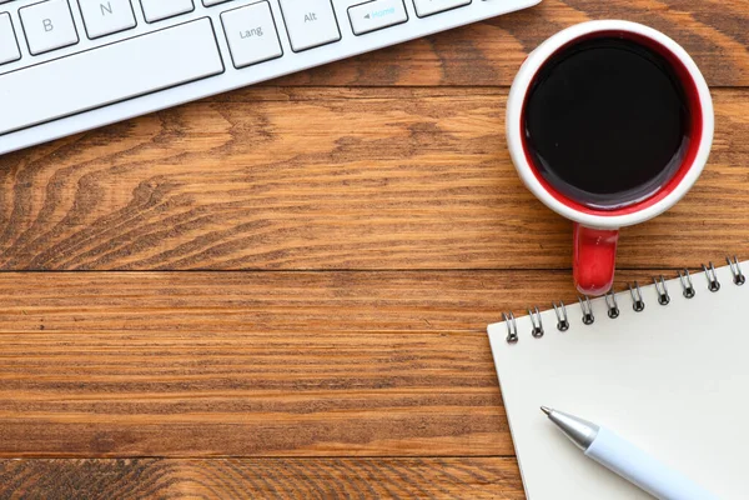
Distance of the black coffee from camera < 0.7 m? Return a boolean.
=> True
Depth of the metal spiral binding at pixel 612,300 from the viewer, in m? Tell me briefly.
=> 0.445 m, roughly.
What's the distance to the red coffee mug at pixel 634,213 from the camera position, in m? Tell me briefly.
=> Roughly 0.408 m.
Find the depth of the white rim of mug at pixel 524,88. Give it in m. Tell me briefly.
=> Somewhere near 0.406 m.
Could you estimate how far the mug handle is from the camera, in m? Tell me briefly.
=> Close to 0.418 m.
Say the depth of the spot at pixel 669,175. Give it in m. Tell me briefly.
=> Approximately 0.419 m.
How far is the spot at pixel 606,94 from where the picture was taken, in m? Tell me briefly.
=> Roughly 0.419 m from the viewpoint.
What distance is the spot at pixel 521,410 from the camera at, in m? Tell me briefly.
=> 0.443 m from the camera.
